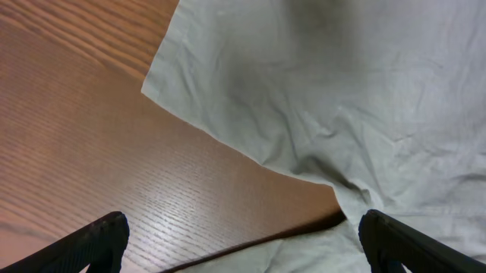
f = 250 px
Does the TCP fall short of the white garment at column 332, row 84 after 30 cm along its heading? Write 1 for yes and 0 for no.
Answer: 0
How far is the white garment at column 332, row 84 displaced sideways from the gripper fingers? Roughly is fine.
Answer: Right 0.10 m.
